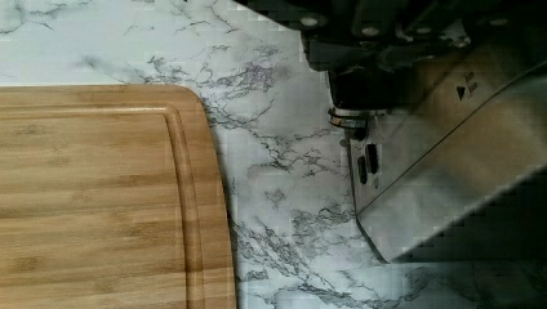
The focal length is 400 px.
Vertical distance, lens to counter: 25 centimeters
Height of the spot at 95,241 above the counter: 2 centimeters
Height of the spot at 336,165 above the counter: 0 centimeters
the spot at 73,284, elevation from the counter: 2 centimeters
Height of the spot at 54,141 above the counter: 2 centimeters
